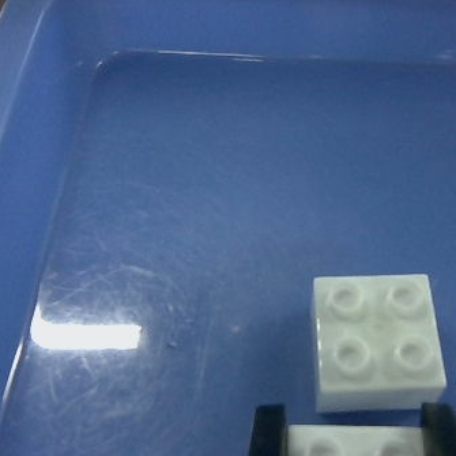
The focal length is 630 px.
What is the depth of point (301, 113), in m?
0.231
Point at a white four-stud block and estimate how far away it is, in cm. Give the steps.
Location: (375, 321)
Edges: (376, 276), (382, 408)
Span in pixels = √((382 - 376)² + (408 - 276)²) = 132 px
True span ≈ 3.5 cm
Depth = focal length × true span / span in pixels = 630 × 3.5 / 132 = 16.7 cm
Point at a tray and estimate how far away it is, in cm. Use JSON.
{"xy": [192, 134], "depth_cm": 22.3}
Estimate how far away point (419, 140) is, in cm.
22.6
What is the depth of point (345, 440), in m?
0.139
